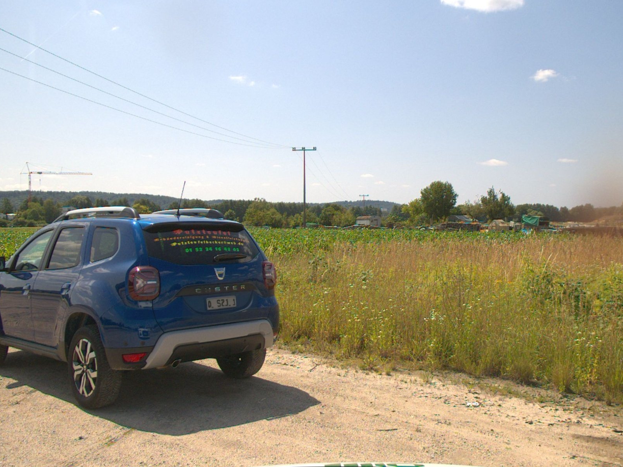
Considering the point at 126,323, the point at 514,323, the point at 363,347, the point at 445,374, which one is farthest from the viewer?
the point at 363,347

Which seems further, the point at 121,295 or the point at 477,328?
the point at 477,328

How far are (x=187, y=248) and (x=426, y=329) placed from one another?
3.34 meters

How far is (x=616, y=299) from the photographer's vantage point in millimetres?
6734

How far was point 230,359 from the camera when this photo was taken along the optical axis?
21.1 feet

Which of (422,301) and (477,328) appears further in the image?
(422,301)

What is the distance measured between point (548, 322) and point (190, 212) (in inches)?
171

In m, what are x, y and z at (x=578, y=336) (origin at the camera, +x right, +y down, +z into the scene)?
(2.76, 1.01, 6.37)

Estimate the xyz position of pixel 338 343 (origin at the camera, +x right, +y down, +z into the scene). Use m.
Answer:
(0.36, 1.35, 8.13)

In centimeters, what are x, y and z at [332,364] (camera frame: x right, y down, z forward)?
(24, 143, 720)

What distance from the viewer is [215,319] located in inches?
213

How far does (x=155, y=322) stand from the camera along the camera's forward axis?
5.15 meters

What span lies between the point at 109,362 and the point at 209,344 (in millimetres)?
796

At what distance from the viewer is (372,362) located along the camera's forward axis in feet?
22.7

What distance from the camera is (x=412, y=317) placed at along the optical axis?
768cm

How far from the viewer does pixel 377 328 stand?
7.72 metres

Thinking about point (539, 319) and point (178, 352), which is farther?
point (539, 319)

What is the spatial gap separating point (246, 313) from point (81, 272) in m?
1.51

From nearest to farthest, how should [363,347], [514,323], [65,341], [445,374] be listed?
[65,341]
[445,374]
[514,323]
[363,347]

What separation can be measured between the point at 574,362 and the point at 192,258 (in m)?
3.79

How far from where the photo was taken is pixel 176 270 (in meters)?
5.26

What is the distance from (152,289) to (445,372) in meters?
3.23

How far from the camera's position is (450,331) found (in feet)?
24.0
